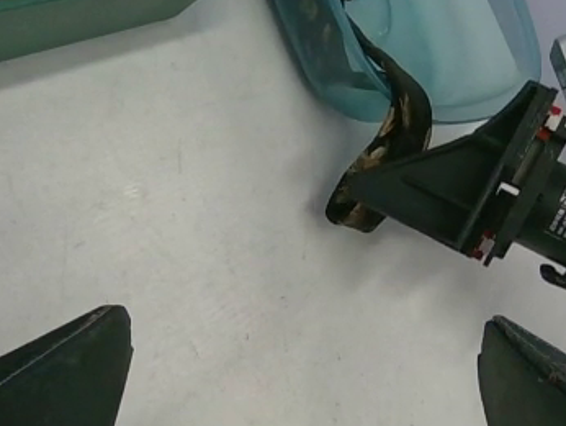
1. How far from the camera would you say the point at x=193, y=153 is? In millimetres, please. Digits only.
388
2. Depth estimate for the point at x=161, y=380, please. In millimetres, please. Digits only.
335
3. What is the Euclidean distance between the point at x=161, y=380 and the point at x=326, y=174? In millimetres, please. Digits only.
189
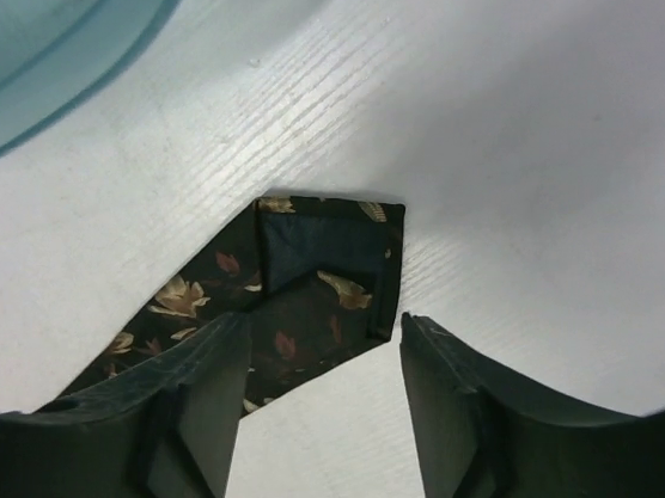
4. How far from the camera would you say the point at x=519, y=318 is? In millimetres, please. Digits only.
189
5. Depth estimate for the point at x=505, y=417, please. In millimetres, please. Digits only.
66
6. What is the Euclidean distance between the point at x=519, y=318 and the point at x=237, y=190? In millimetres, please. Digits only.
125
